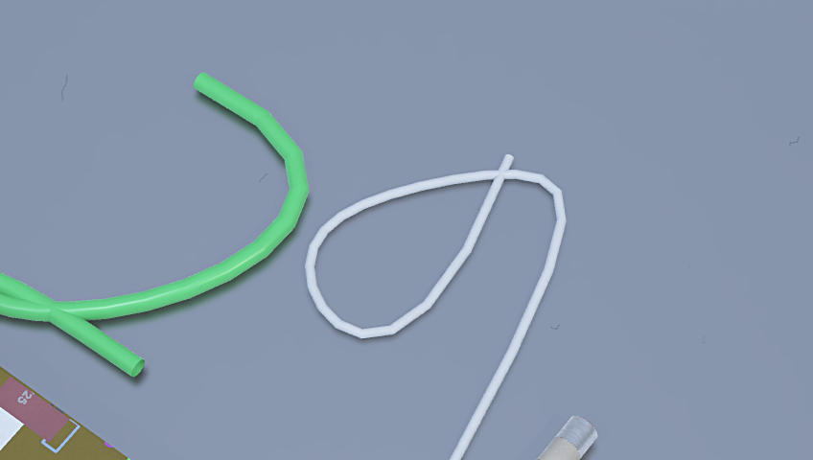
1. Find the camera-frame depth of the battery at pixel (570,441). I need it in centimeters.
66.9
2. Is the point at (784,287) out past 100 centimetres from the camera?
No
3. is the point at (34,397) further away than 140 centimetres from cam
No
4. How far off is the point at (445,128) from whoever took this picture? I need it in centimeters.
74.0
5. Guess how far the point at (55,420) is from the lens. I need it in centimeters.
65.9
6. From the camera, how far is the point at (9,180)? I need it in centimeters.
73.3
